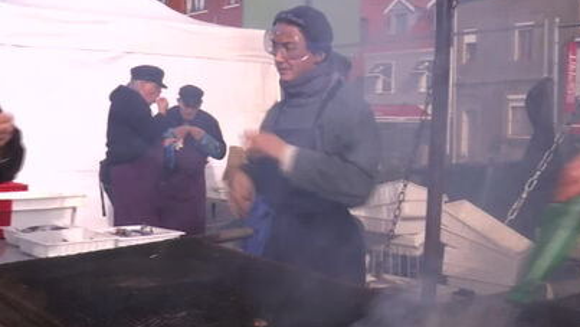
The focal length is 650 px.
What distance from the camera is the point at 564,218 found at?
1.53m

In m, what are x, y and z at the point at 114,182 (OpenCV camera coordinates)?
(-1.49, 0.16, 5.51)

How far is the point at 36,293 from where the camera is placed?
2230 mm

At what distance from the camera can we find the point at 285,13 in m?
3.06

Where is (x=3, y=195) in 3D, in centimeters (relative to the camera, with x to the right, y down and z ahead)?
(-187, 21, 421)

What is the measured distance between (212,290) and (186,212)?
3492 mm

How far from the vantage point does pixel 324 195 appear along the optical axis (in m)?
2.89

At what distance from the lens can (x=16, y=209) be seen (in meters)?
4.30

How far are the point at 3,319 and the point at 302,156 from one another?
131cm

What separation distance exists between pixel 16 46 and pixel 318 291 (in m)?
5.55

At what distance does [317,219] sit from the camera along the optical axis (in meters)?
3.03

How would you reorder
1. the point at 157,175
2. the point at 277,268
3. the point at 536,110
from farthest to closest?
1. the point at 536,110
2. the point at 157,175
3. the point at 277,268

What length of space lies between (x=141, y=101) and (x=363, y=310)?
4049 millimetres

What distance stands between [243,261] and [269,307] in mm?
661

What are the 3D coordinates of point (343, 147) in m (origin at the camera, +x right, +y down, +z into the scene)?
(0.24, -0.07, 2.95)

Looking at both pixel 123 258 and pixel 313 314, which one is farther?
pixel 123 258

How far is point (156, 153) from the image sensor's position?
5.62 meters

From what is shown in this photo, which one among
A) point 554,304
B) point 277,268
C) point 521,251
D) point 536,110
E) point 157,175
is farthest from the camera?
point 536,110

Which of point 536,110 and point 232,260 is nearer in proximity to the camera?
point 232,260

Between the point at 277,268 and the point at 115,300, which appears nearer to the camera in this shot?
the point at 115,300

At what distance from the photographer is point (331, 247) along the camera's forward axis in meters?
3.04

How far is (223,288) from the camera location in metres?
2.35

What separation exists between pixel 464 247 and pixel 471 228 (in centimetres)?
17
